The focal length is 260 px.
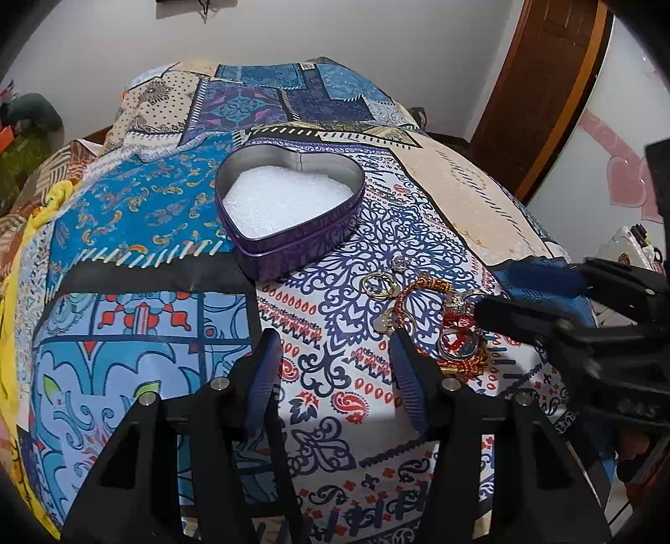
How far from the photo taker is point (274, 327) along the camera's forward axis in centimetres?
13.6

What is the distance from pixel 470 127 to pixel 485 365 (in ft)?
7.575

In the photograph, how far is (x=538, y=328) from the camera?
7.9 centimetres

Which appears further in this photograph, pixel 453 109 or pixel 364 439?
pixel 453 109

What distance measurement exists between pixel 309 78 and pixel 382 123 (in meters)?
0.275

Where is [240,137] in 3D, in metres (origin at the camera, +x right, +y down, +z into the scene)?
(-0.109, -0.151, 0.253)

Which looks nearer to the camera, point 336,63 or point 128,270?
point 128,270

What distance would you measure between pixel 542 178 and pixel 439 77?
3.493 feet

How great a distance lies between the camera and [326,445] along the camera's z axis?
0.093 m

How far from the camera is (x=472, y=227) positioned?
0.218m

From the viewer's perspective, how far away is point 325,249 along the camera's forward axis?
155mm

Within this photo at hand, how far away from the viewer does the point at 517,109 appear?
1.215 metres

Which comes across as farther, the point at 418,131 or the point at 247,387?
the point at 418,131

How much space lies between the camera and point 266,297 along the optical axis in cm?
14.6

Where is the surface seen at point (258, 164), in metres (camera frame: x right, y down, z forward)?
(-0.059, -0.080, 0.178)

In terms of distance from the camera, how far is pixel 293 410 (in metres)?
0.106

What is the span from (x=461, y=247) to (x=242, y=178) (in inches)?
6.90

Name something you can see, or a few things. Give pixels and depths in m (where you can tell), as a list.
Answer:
- purple heart-shaped tin (289, 209): 0.152 m
- wooden door (540, 84)
- bedspread (126, 234): 0.138 m
